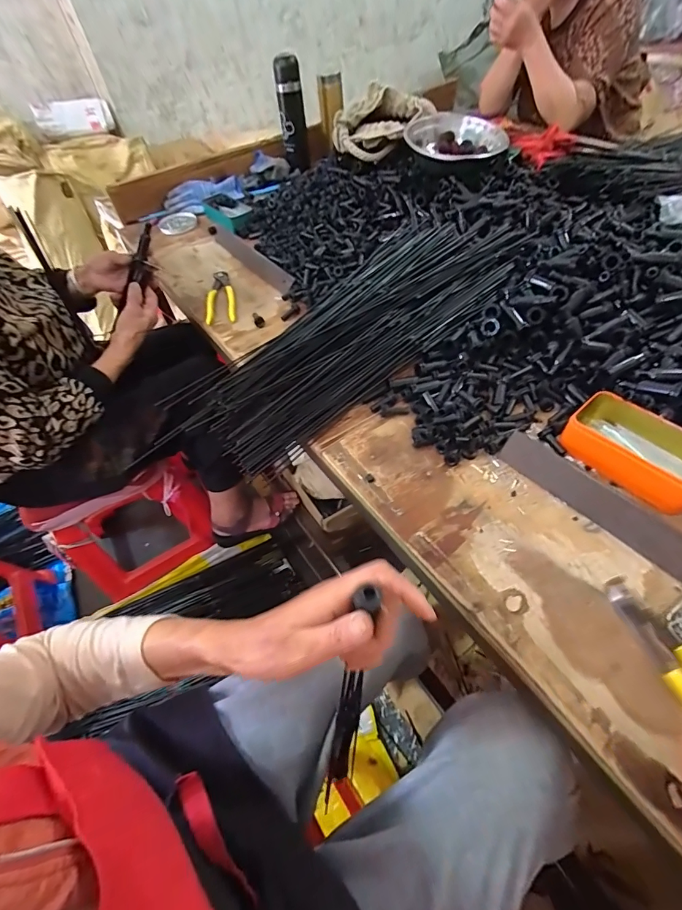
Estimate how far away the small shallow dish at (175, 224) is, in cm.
99.3
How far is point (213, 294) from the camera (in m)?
0.755
